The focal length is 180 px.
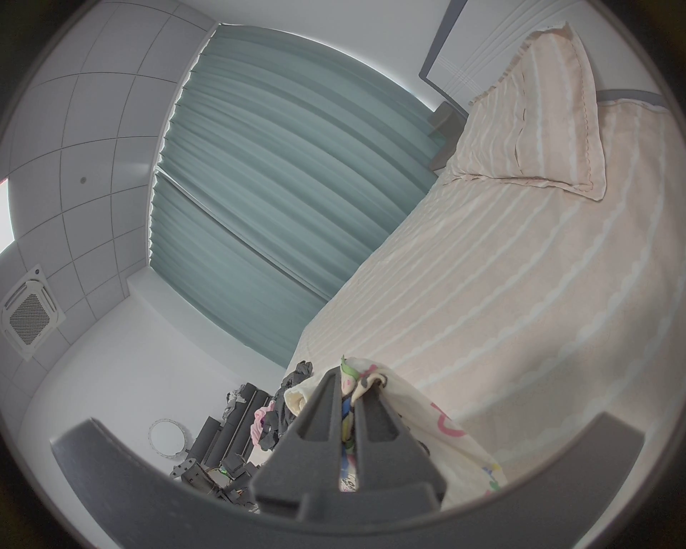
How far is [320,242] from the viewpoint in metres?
1.527

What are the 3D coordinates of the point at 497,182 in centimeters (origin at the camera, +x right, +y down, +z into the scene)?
(43.9, -26.1, 39.2)

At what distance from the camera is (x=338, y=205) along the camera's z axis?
1363mm

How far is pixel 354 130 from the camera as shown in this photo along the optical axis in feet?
3.608

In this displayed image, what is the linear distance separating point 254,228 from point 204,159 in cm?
85.0

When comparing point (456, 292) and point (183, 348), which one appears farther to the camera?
point (183, 348)

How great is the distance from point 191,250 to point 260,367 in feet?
5.848

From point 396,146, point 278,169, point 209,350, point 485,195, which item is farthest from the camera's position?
point 209,350

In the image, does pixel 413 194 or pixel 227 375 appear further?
pixel 227 375

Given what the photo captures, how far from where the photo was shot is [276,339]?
220.5 cm

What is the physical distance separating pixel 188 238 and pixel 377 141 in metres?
2.154

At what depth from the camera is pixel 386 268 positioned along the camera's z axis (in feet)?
2.680

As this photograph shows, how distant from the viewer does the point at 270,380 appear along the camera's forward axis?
2.264 m

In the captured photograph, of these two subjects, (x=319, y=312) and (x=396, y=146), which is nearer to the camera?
(x=396, y=146)

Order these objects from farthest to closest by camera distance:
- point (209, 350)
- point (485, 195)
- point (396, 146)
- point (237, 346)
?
1. point (237, 346)
2. point (209, 350)
3. point (396, 146)
4. point (485, 195)

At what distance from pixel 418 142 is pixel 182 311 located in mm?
3321

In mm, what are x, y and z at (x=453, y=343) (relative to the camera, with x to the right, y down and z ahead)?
(196, 121, 285)

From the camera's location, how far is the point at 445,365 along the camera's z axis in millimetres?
272

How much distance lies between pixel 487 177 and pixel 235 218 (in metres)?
1.795

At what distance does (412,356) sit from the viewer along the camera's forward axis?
0.356m

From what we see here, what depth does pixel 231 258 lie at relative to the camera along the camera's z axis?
1.740m

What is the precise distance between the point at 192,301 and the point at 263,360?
52.97 inches

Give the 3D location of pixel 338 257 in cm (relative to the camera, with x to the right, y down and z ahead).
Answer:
(-3.9, -14.6, 156.3)
